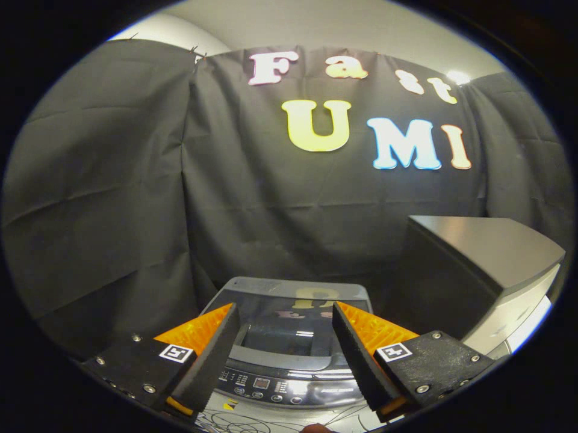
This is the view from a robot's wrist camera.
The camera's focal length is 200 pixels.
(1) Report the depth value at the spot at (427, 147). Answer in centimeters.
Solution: 74.2 cm
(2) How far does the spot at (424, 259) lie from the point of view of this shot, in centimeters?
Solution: 26.5 cm
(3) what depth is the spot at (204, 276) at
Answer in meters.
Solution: 0.870 m
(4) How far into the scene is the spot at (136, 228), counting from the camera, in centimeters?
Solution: 58.0 cm
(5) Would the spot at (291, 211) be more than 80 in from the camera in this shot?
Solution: no
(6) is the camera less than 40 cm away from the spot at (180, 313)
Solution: no
